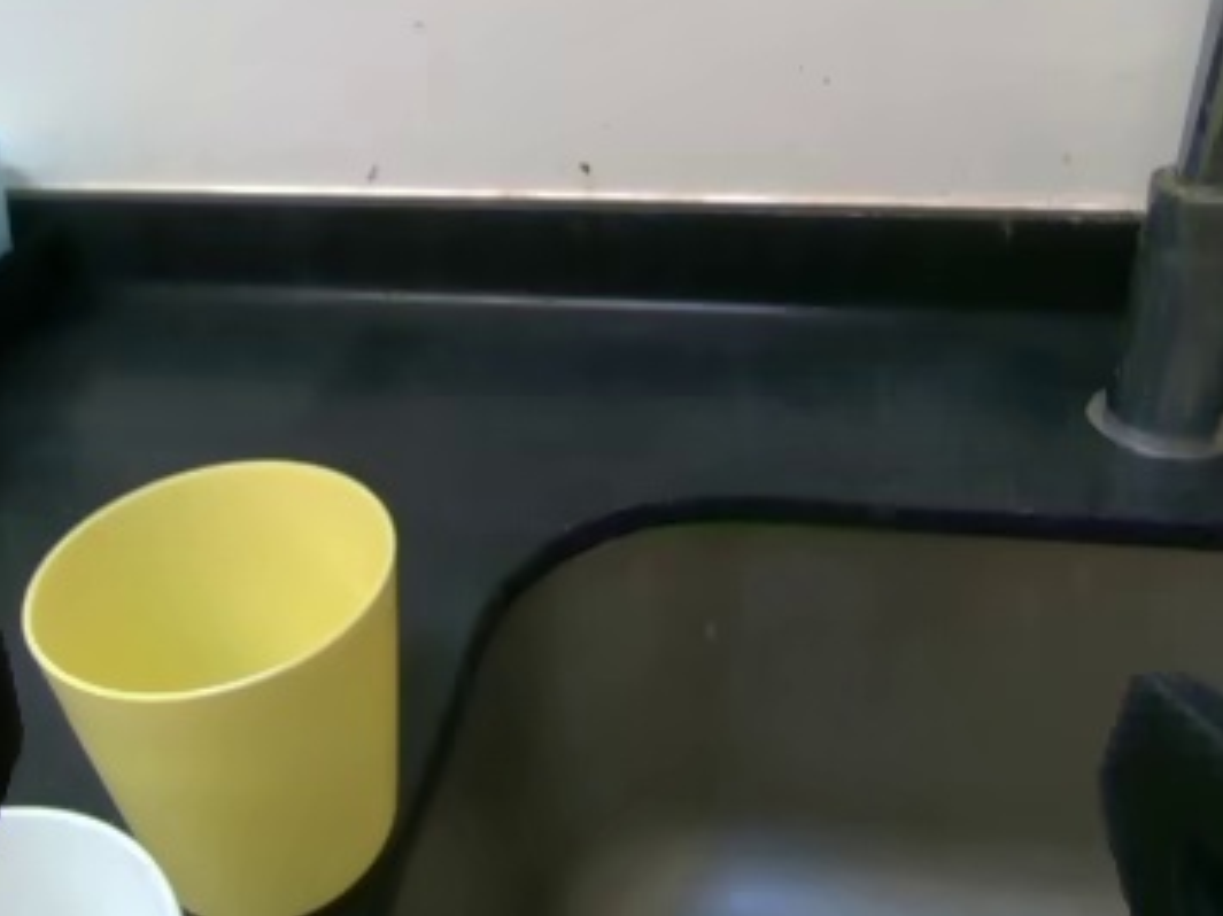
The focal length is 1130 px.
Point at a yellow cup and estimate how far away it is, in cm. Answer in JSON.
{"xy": [208, 607], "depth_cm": 27.6}
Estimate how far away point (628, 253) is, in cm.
52.2
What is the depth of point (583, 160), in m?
0.523
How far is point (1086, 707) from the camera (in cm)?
31.5
